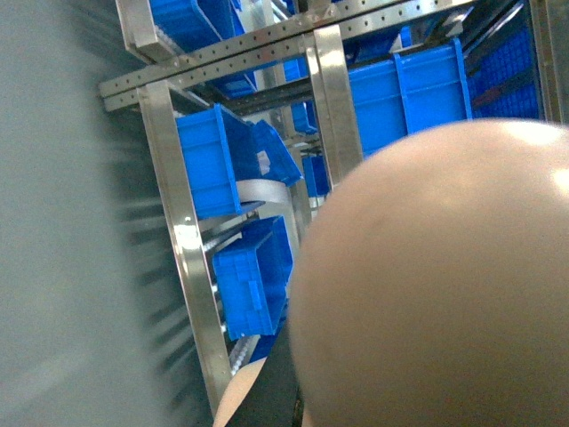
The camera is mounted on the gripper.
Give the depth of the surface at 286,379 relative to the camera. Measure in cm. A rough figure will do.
8 cm

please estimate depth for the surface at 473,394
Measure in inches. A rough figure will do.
2 in

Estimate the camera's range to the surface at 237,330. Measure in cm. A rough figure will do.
127 cm

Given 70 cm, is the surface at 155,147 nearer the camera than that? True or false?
false

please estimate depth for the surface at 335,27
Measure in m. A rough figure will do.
0.96 m

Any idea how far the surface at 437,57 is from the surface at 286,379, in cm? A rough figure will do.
107 cm

